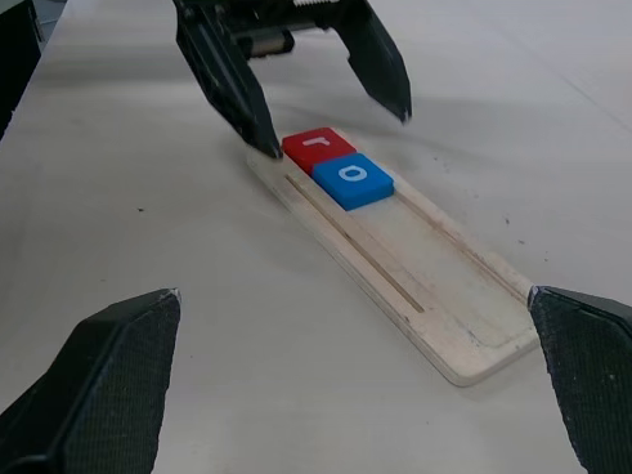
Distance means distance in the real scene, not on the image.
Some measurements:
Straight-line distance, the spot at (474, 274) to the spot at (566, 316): 13.1 cm.
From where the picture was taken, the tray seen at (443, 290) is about 20.8 cm away.
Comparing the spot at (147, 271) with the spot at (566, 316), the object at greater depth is the spot at (147, 271).
